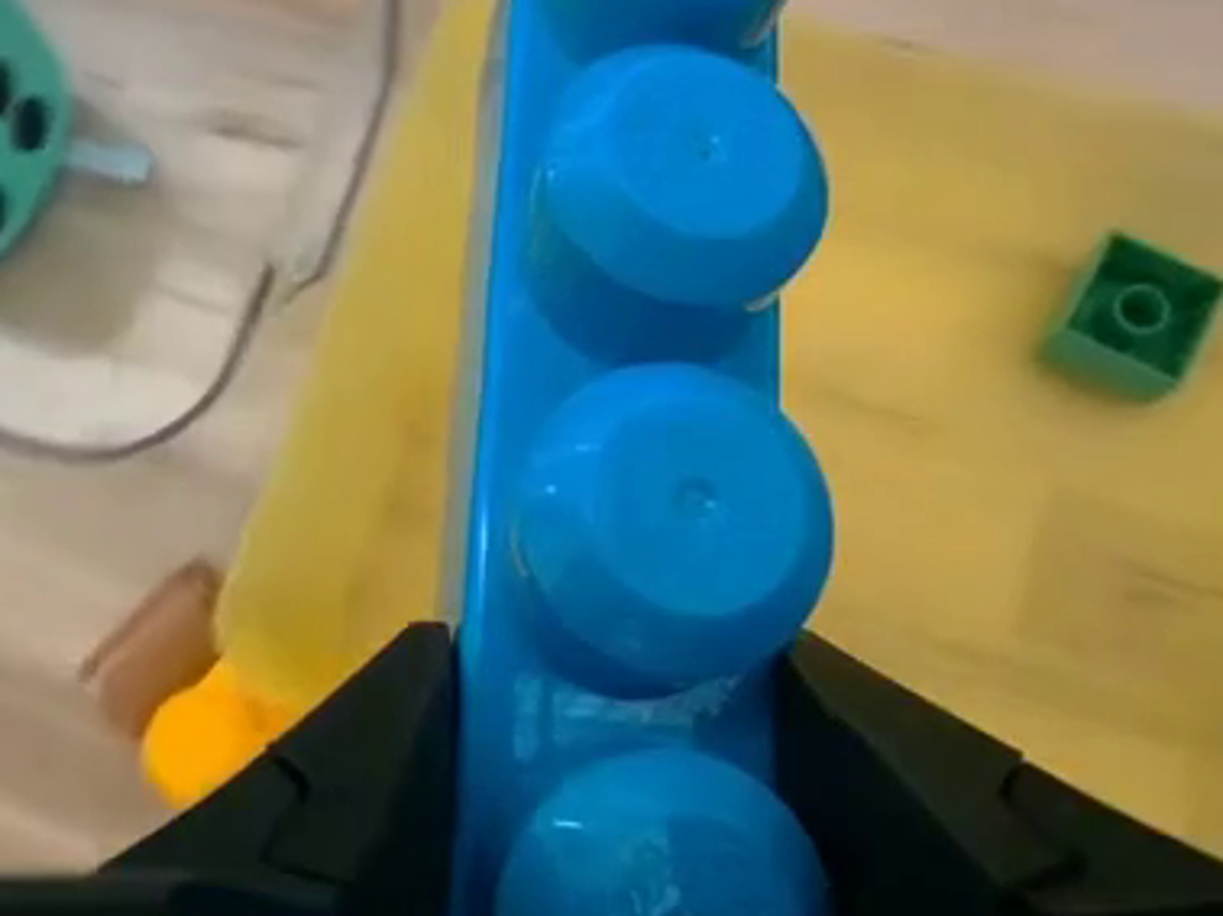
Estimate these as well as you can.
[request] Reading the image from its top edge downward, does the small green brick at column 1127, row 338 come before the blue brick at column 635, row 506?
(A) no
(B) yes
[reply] (B) yes
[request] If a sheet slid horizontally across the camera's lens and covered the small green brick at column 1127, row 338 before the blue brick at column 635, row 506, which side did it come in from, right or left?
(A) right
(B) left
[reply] (A) right
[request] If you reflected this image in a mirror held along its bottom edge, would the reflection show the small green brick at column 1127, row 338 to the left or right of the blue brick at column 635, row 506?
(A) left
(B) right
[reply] (B) right
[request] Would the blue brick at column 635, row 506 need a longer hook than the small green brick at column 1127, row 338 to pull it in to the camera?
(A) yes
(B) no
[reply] (B) no
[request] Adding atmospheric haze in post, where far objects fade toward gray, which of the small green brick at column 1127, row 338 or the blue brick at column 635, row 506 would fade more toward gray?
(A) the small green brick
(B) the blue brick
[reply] (A) the small green brick
